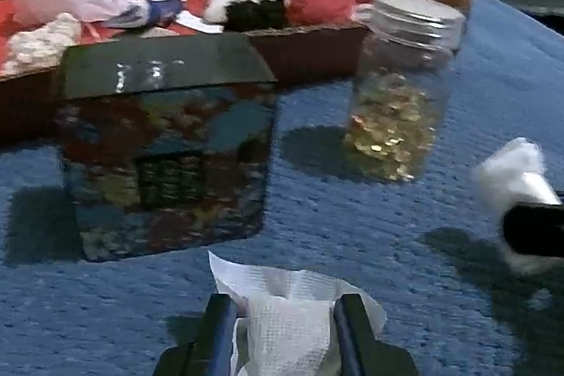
### Ignore everything else; how wide is the cardboard box at (x=166, y=140)?
about 6.6 cm

